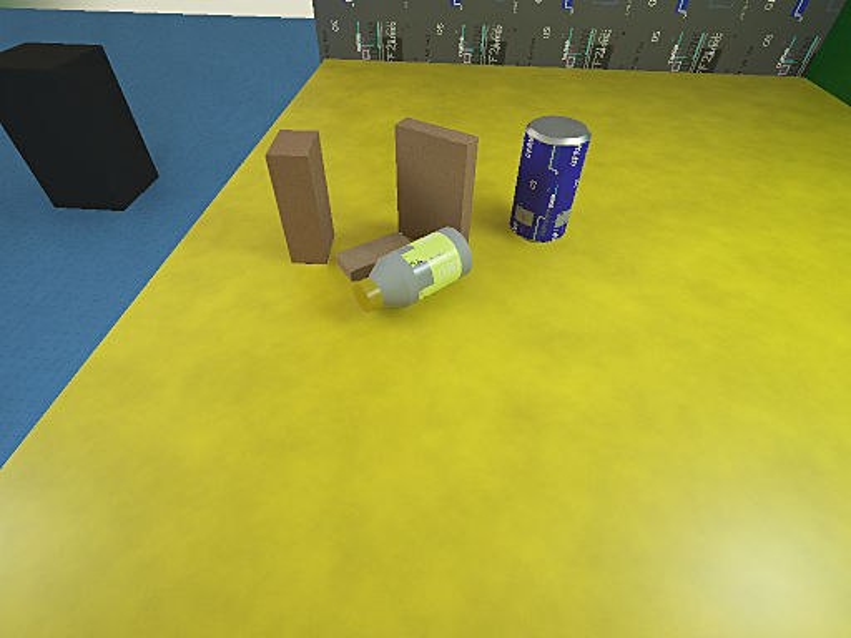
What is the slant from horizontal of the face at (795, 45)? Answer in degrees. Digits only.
90
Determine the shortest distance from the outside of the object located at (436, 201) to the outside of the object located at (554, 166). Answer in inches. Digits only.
2.4
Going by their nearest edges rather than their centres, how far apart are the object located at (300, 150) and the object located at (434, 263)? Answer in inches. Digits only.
2.8
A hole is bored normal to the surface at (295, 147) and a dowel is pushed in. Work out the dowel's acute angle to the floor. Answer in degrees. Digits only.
89
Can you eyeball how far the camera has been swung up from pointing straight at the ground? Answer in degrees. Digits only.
45
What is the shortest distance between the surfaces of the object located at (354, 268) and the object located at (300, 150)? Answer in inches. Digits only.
0.4
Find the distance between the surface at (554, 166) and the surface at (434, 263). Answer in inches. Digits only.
6.3
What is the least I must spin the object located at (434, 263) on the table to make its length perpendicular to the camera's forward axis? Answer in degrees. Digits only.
40
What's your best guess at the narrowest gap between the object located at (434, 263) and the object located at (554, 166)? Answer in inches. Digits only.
4.0
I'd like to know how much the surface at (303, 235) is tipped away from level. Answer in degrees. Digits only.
90
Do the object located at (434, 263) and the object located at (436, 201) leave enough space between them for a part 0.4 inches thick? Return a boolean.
True
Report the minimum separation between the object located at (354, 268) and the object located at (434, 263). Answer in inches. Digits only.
0.8
